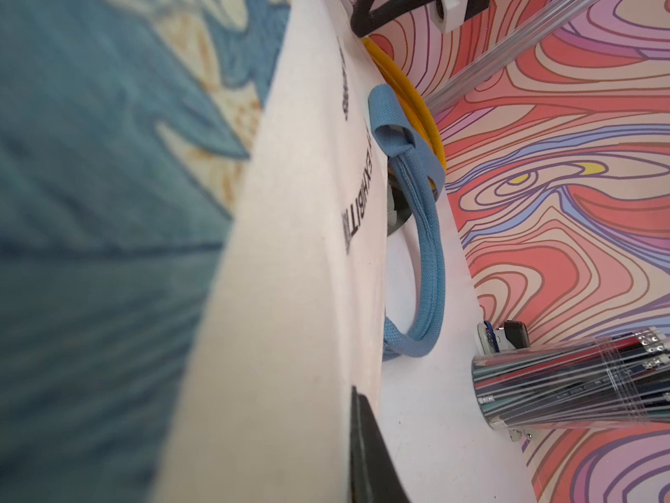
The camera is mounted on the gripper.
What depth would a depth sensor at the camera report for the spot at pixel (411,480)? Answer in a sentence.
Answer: The spot at pixel (411,480) sits about 21 centimeters away.
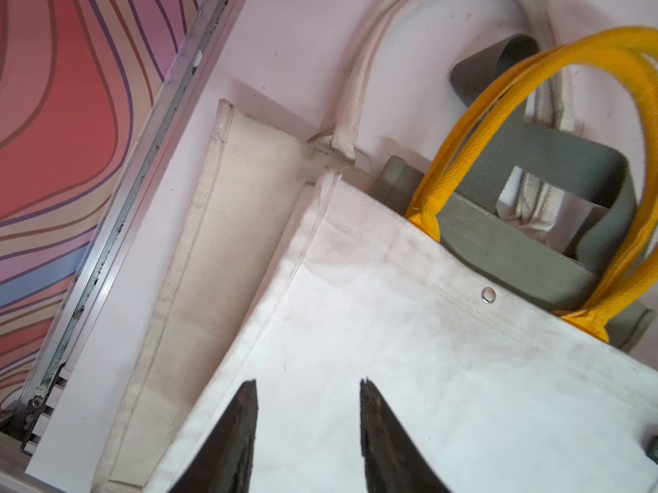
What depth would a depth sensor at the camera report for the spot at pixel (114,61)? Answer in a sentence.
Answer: The spot at pixel (114,61) sits about 20 centimeters away.
